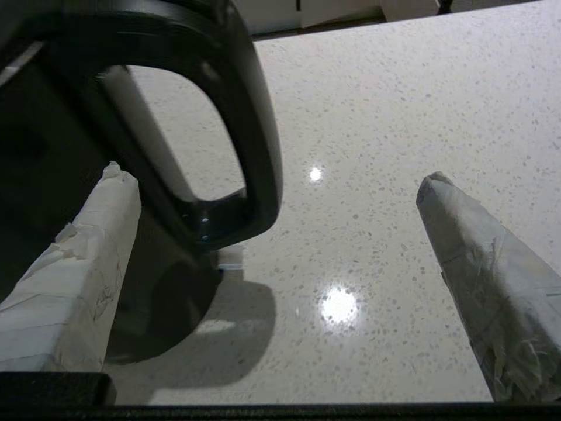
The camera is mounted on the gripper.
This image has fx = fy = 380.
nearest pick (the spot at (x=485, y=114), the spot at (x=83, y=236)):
the spot at (x=83, y=236)
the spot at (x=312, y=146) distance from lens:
34.5 cm
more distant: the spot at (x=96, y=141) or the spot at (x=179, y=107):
the spot at (x=179, y=107)
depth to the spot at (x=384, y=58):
39.9 cm
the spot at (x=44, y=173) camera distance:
12.8 cm
